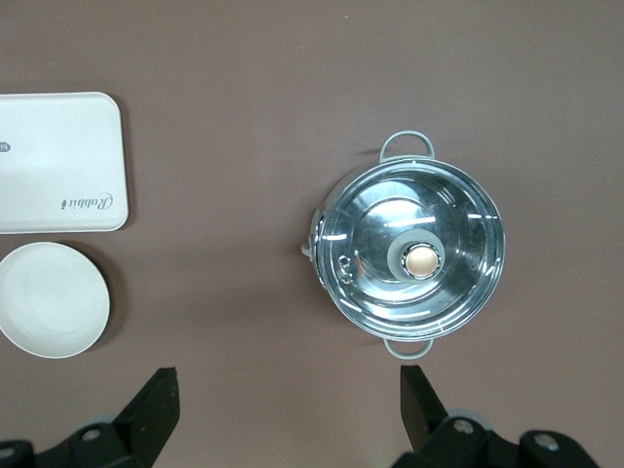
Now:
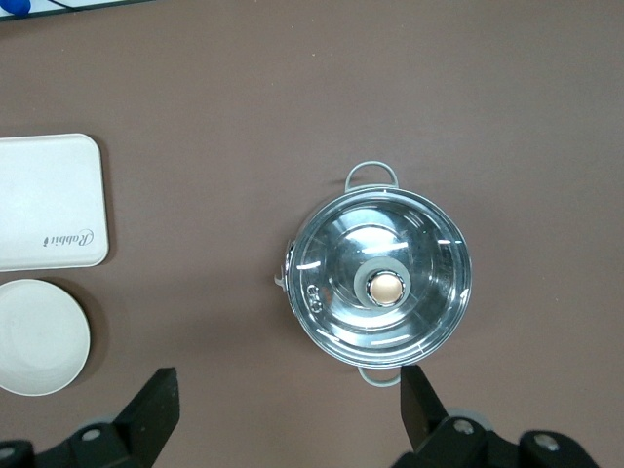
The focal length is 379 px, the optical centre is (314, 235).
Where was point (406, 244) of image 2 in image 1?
[433, 218]
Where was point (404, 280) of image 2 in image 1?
[440, 253]
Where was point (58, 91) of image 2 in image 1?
[76, 45]
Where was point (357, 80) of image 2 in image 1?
[391, 46]
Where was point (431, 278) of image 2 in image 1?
[458, 253]
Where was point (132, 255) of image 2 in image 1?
[152, 221]
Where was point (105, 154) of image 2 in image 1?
[126, 115]
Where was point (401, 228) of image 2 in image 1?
[430, 202]
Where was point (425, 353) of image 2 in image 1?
[452, 327]
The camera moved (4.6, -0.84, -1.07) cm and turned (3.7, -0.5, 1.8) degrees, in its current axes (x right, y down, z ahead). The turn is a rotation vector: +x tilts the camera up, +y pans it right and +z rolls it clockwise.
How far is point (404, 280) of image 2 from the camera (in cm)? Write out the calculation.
Same point in image 1: (440, 253)
Lens distortion: small
Without the rotation = (440, 253) rotated by (-3.7, 0.5, -1.8) degrees = (445, 274)
Shift in x = 445 - 404 = 41 px
Pixels from centre = 445 - 314 = 131 px
Depth = (focal length * move right - pixels from centre * move ahead) / shift = (379 * 4.6 - 131 * (-1.07)) / 41 = (1743.4 - (-140.17)) / 41 = 1883.57 / 41 = 45.9 cm
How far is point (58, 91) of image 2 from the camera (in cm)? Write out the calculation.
Same point in image 1: (76, 45)
Lens distortion: small
Without the rotation = (76, 45) rotated by (-3.7, 0.5, -1.8) degrees = (82, 83)
Shift in x = 82 - 58 = 24 px
Pixels from centre = 82 - 314 = -232 px
Depth = (focal length * move right - pixels from centre * move ahead) / shift = (379 * 4.6 - (-232) * (-1.07)) / 24 = (1743.4 - 248.24) / 24 = 1495.16 / 24 = 62.3 cm
